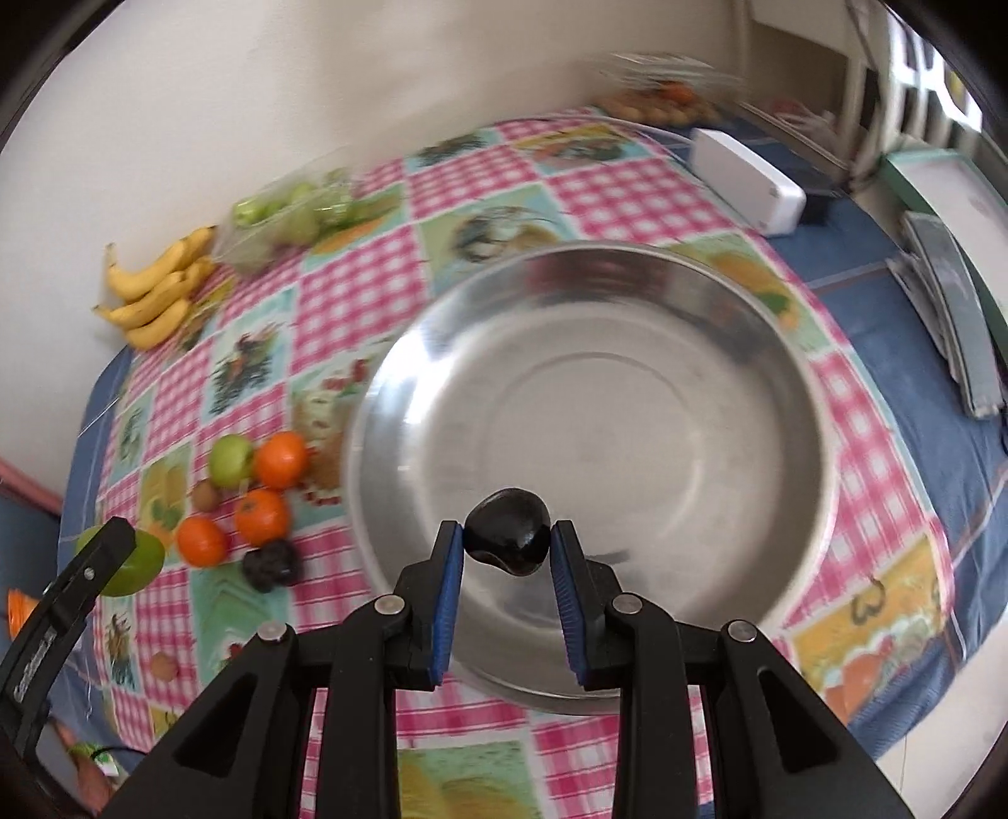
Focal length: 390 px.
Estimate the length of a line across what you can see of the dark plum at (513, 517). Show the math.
Real span ≈ 2.7 cm
Edge pixels: (494, 566), (525, 490)
Span in the image = sqrt((525 - 494)^2 + (566 - 490)^2) = 82 px
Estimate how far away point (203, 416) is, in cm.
27.9
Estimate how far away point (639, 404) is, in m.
0.191
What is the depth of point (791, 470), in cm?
14.2
